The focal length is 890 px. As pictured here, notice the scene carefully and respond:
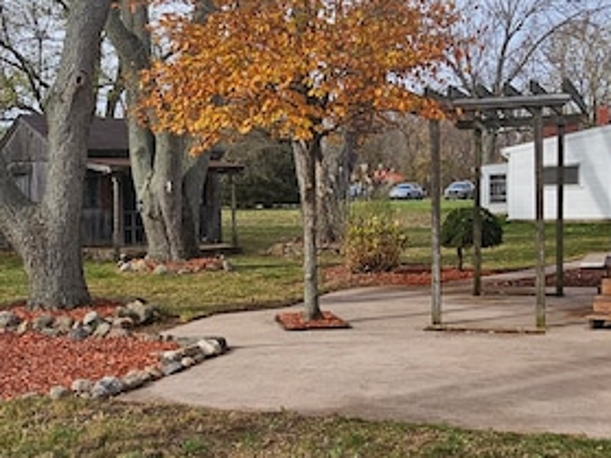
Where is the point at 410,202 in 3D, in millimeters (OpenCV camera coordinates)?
(5434, -1352, 47298)

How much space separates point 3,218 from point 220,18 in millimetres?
2967

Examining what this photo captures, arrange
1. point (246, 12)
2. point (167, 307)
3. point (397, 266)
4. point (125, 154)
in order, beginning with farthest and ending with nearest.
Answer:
point (125, 154) → point (397, 266) → point (167, 307) → point (246, 12)

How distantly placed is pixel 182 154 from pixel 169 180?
535 mm

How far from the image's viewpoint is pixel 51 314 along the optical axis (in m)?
8.50

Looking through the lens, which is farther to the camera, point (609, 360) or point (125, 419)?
point (609, 360)

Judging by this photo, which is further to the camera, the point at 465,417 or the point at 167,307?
the point at 167,307

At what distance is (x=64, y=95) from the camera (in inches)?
347

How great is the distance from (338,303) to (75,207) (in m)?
3.27

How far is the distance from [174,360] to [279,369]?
0.78 m

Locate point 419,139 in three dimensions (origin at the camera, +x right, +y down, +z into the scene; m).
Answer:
(4.68, -3.72, 37.79)

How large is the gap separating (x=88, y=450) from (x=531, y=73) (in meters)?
35.5

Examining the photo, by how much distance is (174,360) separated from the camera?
21.1ft

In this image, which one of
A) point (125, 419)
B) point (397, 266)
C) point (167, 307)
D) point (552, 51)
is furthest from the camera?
point (552, 51)

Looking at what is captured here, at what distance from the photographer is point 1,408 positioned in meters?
5.11

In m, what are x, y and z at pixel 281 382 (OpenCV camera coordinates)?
(-0.16, 1.02, 5.90)

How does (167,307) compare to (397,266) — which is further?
(397,266)

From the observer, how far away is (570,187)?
29118 mm

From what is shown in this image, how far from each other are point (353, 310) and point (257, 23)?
3.49m

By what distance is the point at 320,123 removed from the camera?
319 inches

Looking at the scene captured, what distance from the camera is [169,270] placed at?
14216 millimetres

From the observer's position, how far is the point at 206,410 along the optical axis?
5.09 meters

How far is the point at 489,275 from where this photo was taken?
44.0 ft
